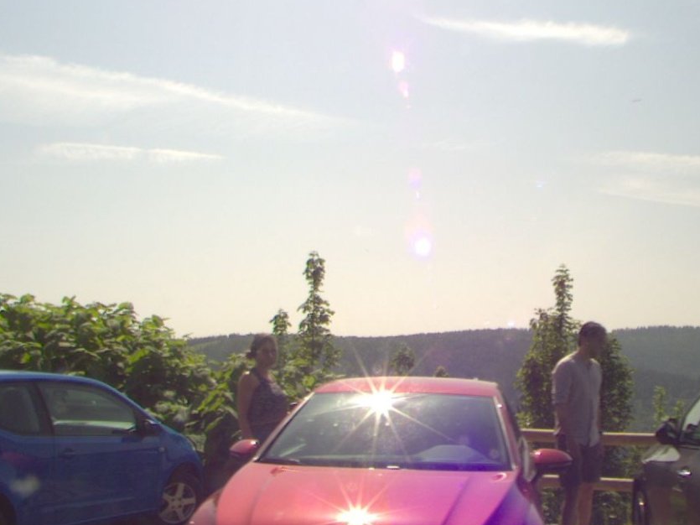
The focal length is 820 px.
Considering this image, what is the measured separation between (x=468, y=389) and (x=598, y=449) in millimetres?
1920

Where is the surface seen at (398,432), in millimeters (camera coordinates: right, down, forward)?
(397, 1314, 6544)

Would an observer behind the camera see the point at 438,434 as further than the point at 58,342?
No

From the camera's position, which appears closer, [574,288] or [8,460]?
[8,460]

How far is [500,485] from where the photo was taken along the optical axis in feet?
12.8

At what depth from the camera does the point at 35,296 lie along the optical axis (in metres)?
12.4

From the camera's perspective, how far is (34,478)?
6391 millimetres

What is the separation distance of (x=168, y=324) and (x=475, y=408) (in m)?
6.74

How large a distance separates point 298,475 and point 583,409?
9.79 feet

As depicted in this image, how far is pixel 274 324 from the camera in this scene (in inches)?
637

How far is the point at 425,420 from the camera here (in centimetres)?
676

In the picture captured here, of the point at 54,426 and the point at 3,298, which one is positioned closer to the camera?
the point at 54,426

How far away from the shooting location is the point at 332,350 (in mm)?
15903

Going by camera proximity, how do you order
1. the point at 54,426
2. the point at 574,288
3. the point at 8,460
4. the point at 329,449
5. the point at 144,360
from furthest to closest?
the point at 574,288, the point at 144,360, the point at 54,426, the point at 8,460, the point at 329,449

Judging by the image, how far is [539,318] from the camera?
14727mm

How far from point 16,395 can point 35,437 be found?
478 millimetres

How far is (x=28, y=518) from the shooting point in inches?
248

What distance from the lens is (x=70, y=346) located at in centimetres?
1120

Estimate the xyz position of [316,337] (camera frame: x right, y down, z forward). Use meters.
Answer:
(-0.62, 1.41, 16.01)

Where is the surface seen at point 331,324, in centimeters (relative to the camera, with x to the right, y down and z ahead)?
(-33, 118, 1622)

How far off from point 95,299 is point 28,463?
597 centimetres

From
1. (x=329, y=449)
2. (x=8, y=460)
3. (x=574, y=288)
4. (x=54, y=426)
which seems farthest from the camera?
(x=574, y=288)

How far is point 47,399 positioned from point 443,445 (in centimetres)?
312
